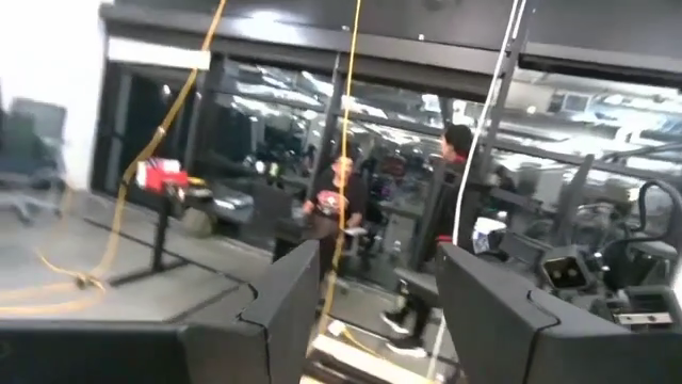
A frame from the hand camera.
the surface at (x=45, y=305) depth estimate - 7.0 feet
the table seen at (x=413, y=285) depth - 3.8 feet
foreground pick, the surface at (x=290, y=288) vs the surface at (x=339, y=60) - the surface at (x=290, y=288)
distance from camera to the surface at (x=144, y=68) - 13.5 feet
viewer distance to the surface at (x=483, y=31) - 10.1 feet
